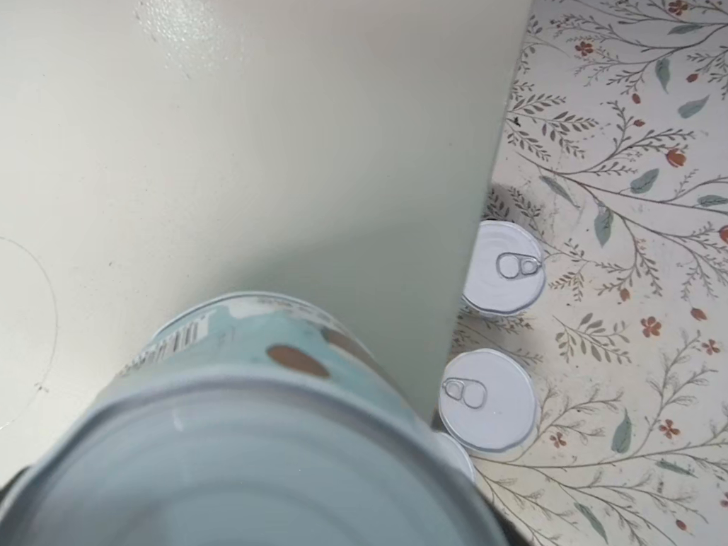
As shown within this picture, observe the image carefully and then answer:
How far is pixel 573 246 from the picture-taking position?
20.17 inches

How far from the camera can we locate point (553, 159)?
52.1cm

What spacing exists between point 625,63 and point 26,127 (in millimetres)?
560

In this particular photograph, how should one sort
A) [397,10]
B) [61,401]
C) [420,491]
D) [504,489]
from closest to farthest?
[420,491] → [61,401] → [397,10] → [504,489]

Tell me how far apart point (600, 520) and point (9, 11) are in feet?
1.785

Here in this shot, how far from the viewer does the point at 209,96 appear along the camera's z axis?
0.143 m

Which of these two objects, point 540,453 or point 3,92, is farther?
point 540,453

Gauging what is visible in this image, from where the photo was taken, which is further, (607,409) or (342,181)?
(607,409)

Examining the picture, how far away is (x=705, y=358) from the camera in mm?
508

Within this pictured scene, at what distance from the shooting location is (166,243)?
0.137 m

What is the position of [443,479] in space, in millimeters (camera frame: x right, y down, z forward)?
(11, 29, 82)

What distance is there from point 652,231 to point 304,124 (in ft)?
1.518

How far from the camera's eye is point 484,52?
150mm

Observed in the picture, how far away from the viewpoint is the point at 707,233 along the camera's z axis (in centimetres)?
52.2

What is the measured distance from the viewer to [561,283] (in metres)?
0.508

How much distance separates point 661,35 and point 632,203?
16.6cm

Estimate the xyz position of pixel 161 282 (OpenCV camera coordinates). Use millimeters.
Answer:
(-61, 3, 135)

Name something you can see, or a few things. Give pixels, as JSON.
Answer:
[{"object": "pale blue can", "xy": [248, 338]}]
